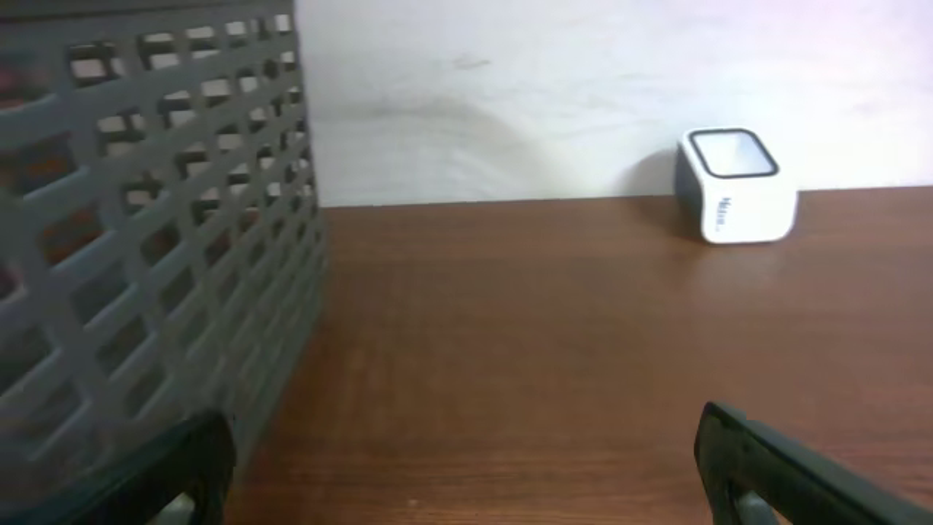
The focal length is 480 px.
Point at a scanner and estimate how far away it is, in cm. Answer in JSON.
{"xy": [736, 185], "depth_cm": 46.5}
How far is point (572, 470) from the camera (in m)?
0.276
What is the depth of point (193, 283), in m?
0.212
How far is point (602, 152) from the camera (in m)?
0.595
